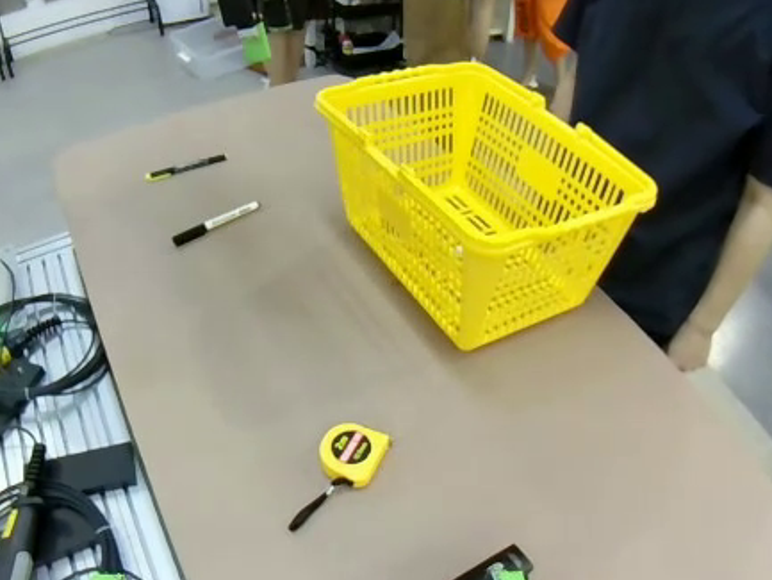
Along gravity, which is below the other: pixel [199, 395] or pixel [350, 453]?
Pixel [199, 395]

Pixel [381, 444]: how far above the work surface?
19mm

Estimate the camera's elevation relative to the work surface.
536mm

